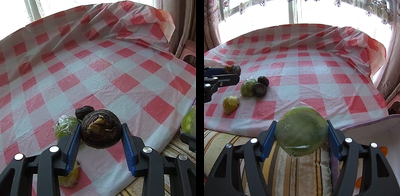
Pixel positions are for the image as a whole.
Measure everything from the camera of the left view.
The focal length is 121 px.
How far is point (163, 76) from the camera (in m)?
0.307
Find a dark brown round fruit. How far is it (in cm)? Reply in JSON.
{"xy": [101, 131], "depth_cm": 10.5}
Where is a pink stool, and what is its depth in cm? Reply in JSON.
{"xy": [193, 53], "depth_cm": 88.1}
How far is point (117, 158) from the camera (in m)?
0.192
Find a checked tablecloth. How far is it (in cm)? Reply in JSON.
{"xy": [101, 76], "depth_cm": 33.5}
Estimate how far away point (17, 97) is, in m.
0.330
